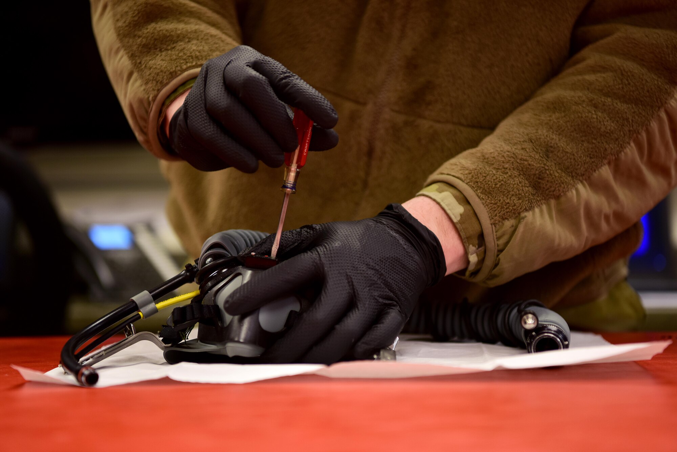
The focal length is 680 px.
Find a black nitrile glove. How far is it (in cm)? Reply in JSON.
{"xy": [346, 283], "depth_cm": 50.9}
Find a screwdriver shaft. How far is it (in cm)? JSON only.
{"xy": [279, 226], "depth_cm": 54.6}
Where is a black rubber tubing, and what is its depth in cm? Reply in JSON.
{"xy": [84, 337], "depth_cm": 50.3}
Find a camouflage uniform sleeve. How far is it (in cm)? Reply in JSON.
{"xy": [461, 223], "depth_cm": 59.8}
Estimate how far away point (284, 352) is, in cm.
48.8
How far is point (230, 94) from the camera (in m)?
0.552
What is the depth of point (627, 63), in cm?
66.8
